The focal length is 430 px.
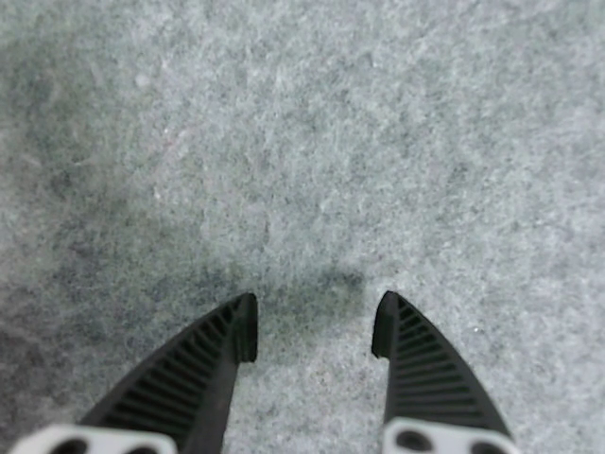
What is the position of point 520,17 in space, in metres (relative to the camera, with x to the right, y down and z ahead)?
(0.060, -0.060, 0.123)

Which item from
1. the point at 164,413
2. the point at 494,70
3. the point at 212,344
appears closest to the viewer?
the point at 164,413

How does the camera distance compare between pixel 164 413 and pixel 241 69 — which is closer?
pixel 164 413

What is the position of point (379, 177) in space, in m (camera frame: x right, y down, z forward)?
(0.021, -0.016, 0.132)

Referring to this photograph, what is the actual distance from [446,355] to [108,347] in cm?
11.3

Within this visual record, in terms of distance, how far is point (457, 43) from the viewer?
0.126 m

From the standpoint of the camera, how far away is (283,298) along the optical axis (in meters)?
0.138

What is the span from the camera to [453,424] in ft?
0.259

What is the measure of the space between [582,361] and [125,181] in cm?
15.4

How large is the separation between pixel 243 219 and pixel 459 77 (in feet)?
0.259

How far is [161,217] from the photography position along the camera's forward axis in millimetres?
141

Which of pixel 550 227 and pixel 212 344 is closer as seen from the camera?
pixel 212 344

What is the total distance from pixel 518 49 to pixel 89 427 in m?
0.140

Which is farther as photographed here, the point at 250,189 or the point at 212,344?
the point at 250,189

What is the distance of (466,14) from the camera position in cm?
12.5

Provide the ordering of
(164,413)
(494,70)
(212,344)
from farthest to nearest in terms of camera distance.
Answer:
1. (494,70)
2. (212,344)
3. (164,413)

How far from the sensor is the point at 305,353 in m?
0.139

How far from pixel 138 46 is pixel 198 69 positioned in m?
0.021

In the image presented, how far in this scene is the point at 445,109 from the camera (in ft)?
0.420

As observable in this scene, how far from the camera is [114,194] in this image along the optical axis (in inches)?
5.59

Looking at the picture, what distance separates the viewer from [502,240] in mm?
129

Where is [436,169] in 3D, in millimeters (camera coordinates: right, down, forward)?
(38, -18, 130)

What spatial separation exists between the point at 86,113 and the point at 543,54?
0.142 metres
